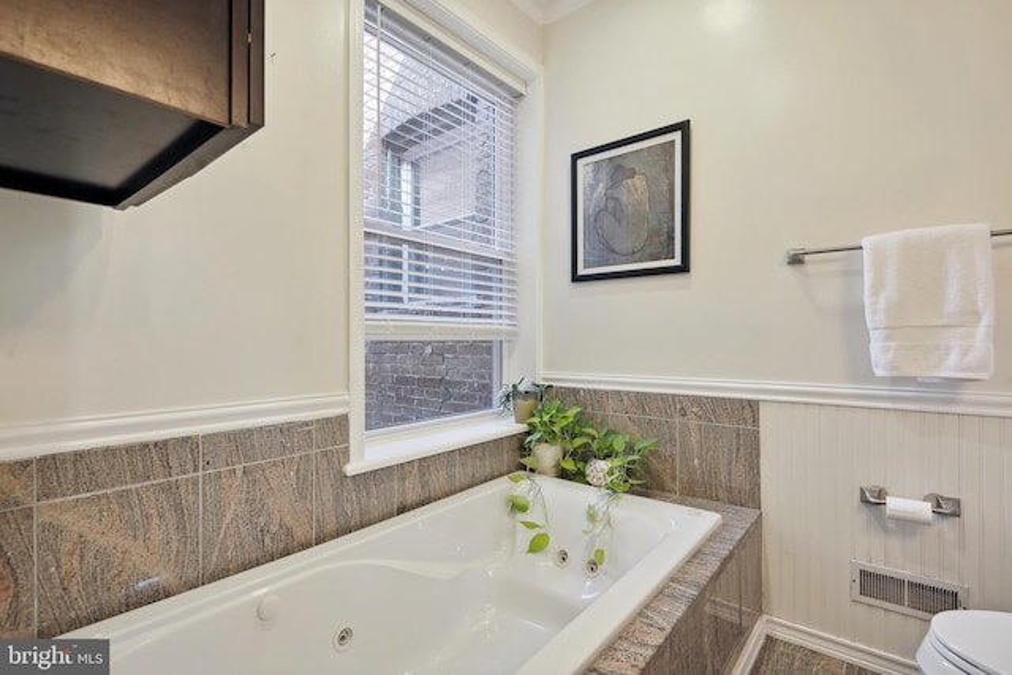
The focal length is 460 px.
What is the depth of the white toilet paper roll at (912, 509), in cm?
142.1
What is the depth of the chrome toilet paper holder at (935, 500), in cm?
142.5
